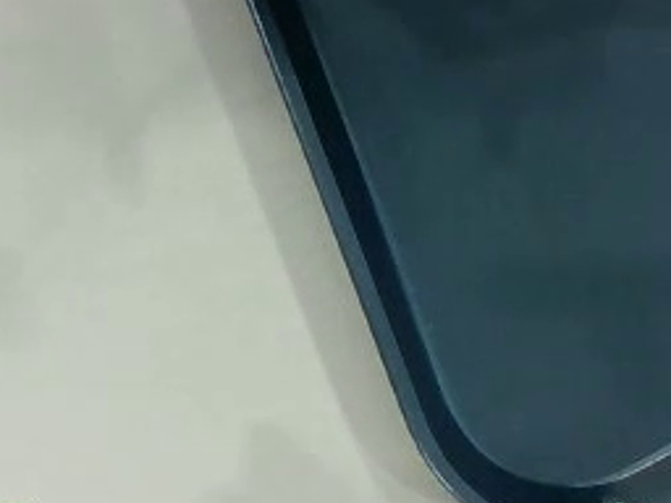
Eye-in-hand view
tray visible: Yes
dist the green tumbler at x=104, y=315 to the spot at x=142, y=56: Not in this picture
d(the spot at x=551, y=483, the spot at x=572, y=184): 0.082 metres
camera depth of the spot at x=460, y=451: 0.240 metres
